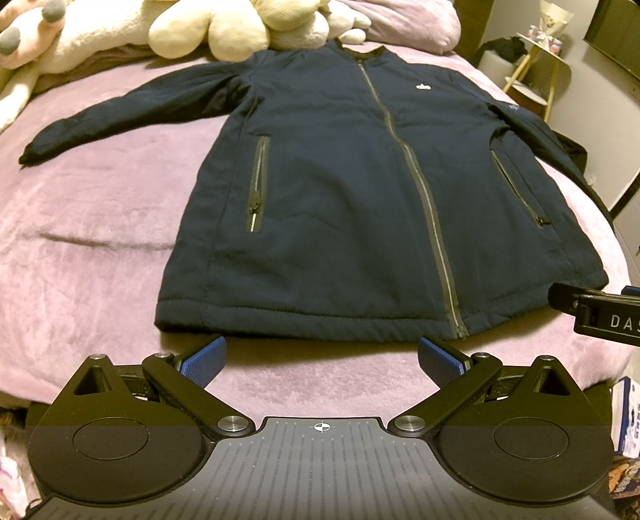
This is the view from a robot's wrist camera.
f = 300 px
**Question:** Would you say the point at (405, 163) or the point at (367, 255) is farther from the camera?
**Answer:** the point at (405, 163)

**Question:** Would you say the point at (262, 100) or the point at (204, 267) is farther from the camera?
**Answer:** the point at (262, 100)

**Question:** Would you say the point at (157, 113) or the point at (338, 235) is farther from the camera?
**Answer:** the point at (157, 113)

**Question:** Looking at this photo, what's the depth of the point at (205, 277)? A rough figure will do.
**Answer:** 22 cm

